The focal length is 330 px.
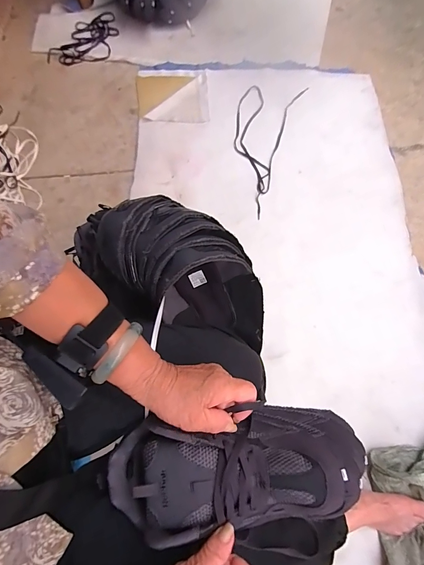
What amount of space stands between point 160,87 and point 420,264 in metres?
0.96

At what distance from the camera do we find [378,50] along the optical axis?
1.20 meters

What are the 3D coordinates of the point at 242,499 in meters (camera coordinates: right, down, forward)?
(0.030, 0.218, 0.315)

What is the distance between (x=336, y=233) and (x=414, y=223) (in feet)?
0.73

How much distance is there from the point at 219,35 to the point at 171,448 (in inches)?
54.07

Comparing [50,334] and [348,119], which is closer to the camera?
[50,334]

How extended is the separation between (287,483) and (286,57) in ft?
4.46

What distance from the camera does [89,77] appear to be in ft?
3.74

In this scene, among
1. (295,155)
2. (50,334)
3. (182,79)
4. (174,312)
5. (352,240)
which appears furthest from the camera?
(182,79)

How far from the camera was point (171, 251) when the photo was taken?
19.71 inches

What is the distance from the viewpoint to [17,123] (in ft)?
3.49

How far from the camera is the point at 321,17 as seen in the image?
1.25m

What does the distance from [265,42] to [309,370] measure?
115.3cm

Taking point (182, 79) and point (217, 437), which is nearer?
point (217, 437)

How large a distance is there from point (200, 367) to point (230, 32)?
132.1cm

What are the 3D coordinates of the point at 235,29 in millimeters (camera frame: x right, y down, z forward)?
(82, -892, 1222)

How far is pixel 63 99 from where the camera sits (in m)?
1.10

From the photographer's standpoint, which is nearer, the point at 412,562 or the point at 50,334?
the point at 50,334

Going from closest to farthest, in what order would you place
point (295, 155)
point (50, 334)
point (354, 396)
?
point (50, 334) < point (354, 396) < point (295, 155)

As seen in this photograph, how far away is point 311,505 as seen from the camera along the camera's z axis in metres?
0.31

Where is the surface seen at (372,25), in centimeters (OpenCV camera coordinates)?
(58.3, -92.7, 126.0)

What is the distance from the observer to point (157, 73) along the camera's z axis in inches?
45.10

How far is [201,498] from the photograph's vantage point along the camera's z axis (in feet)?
1.02
